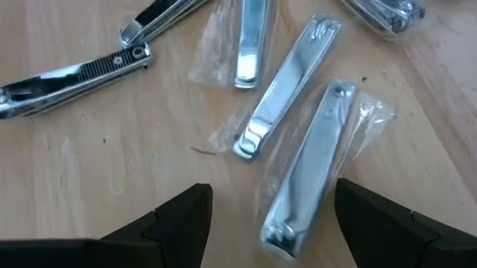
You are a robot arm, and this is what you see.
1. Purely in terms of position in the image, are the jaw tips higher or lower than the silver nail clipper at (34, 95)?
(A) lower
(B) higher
(A)
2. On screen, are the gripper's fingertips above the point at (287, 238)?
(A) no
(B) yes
(B)
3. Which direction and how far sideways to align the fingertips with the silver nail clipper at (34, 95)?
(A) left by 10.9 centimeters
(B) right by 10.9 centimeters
(A)
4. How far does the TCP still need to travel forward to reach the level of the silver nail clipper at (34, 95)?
1.8 centimeters
